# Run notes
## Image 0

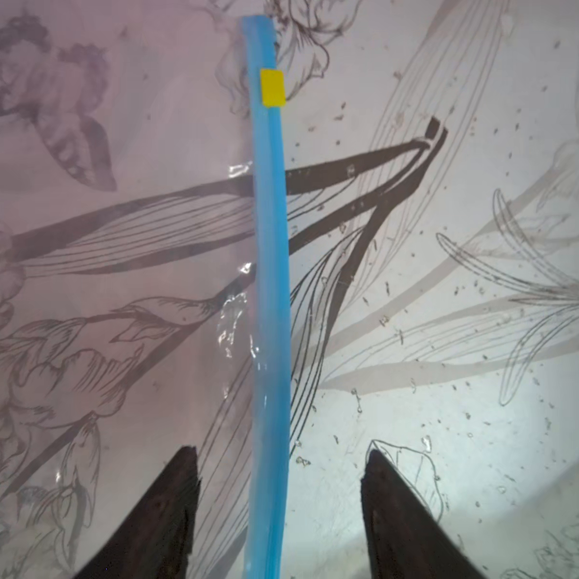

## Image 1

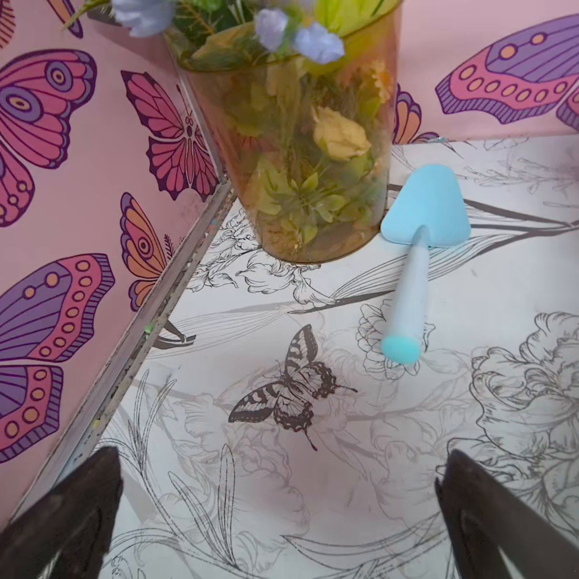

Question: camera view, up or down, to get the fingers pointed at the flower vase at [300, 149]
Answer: Up

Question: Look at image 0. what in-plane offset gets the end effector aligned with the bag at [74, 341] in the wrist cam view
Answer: 87 millimetres left, 6 millimetres up

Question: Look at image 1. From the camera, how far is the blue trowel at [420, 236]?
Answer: Roughly 276 millimetres

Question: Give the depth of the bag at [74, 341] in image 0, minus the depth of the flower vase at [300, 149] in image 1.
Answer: -100 millimetres

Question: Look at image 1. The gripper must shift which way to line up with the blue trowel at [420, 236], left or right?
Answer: Right

